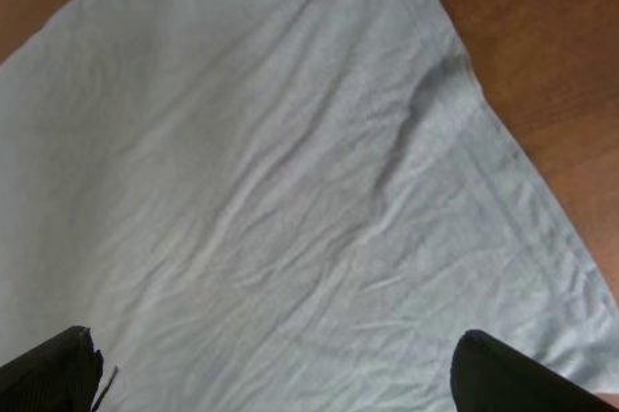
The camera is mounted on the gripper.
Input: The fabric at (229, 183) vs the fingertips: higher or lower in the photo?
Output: Higher
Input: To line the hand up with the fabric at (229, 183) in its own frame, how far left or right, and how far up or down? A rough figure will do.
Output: 0.04 m left; 0.07 m down
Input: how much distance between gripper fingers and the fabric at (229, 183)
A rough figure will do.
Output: Roughly 0.27 m
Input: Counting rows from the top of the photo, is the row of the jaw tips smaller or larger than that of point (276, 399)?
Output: Smaller
